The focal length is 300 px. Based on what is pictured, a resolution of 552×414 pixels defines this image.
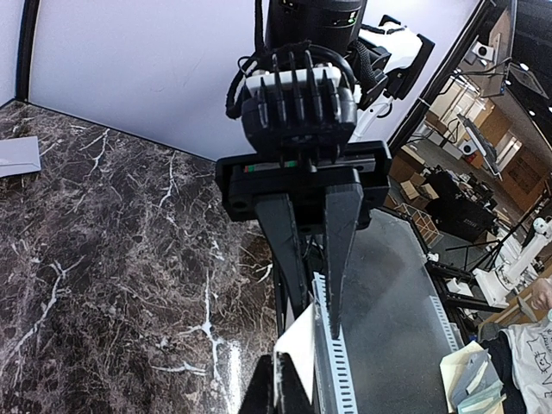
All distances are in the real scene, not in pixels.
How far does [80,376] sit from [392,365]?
0.50 m

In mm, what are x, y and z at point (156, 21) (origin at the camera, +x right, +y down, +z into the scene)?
(-247, -411, 529)

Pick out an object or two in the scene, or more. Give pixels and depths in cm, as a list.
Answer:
- envelope (17,155): 41.9 cm

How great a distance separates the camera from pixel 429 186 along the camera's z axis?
3304 millimetres

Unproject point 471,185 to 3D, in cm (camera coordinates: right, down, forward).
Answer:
(268.0, -30.9, 328.5)

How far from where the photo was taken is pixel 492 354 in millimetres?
659

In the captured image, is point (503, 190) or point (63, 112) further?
point (503, 190)

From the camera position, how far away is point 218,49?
585mm

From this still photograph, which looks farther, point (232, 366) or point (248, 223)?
point (248, 223)

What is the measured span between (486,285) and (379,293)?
53.0cm

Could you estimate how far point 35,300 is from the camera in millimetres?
288

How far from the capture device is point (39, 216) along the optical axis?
37.2cm

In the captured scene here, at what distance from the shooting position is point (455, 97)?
3592 mm

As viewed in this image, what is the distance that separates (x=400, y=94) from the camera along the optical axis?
1.416 feet

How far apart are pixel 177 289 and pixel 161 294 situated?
0.03 m

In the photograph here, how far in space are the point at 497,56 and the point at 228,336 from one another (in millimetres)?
801

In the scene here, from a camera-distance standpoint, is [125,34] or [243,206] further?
[125,34]

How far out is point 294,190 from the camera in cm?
15.4
